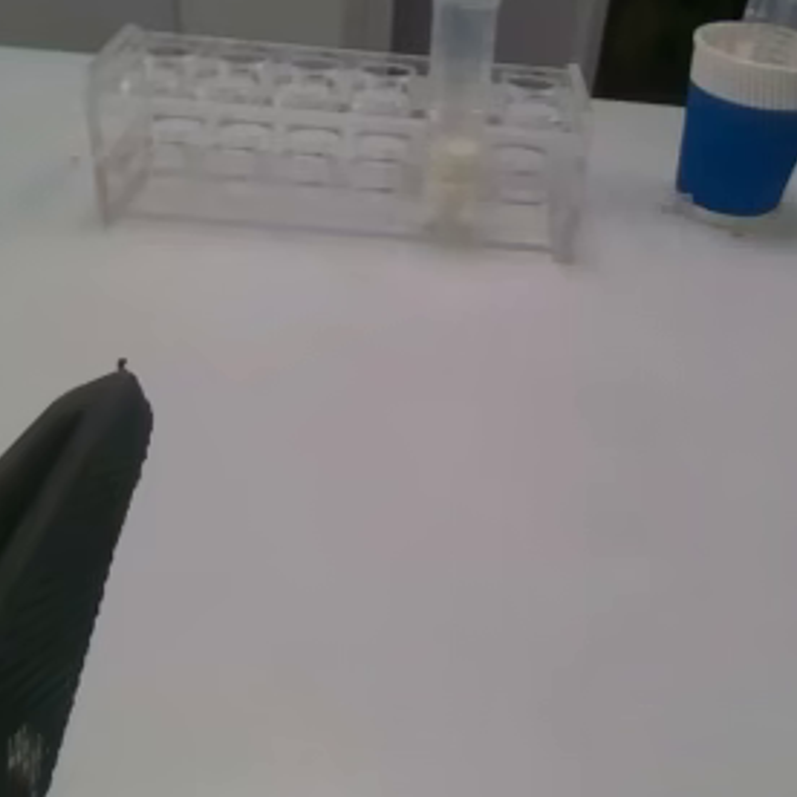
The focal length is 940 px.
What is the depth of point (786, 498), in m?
0.350
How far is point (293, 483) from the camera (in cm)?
33.4
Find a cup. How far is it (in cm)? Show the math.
Position in the image: (763, 67)
Edges: (748, 215), (772, 23)
Span in the image = √((772 - 748)² + (215 - 23)²) = 193 px
Actual span ≈ 9.9 cm
Depth = focal length × actual span / span in the image = 940 × 9.9 / 193 = 48.2 cm
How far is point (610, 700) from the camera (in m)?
0.274
